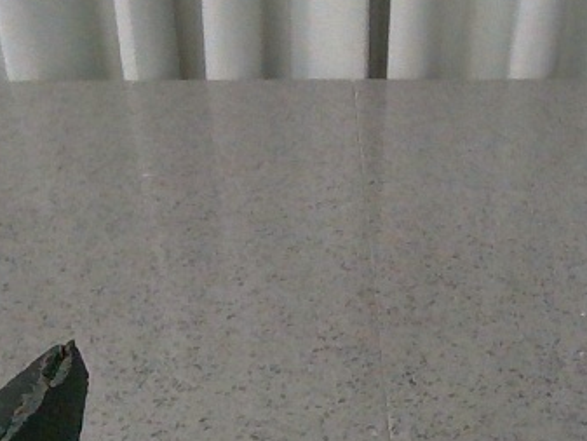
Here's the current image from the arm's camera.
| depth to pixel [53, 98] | 61.6 centimetres. |
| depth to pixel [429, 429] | 29.9 centimetres. |
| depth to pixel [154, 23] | 66.2 centimetres. |
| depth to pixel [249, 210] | 45.3 centimetres. |
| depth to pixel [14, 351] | 33.9 centimetres. |
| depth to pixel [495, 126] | 56.5 centimetres. |
